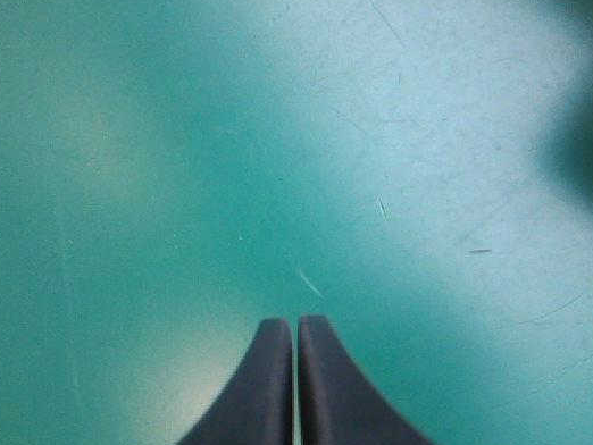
**Question:** Let me know the depth of the spot at pixel <441, 220>. Give it in m. Answer in JSON.
**Answer:** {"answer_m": 0.278}

**Question:** How far is the spot at pixel <277, 57> from where the picture was taken, in m? Answer in JSON.
**Answer:** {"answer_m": 0.308}

**Question:** How far does the camera sit from the spot at pixel <140, 184>, in m? Answer in JSON.
**Answer:** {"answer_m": 0.318}

**Question:** What's the range from the camera to the spot at pixel <103, 296>, in m? Answer in JSON.
**Answer:** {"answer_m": 0.316}

**Question:** I'd like to know the distance between the spot at pixel <441, 220> and the spot at pixel <367, 258>. Give it in m. Answer in JSON.
**Answer:** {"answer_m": 0.041}

**Question:** Tell me the distance between the camera and the spot at pixel <367, 258>. Give it in m. Answer in JSON.
**Answer:** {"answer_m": 0.284}

**Question:** What's the depth of the spot at pixel <139, 207> in this frame, in m? Answer in JSON.
**Answer:** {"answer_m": 0.317}

**Question:** Estimate the true distance between the spot at pixel <445, 44> and the spot at pixel <103, 296>. Give it in m. Answer in JSON.
**Answer:** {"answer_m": 0.229}

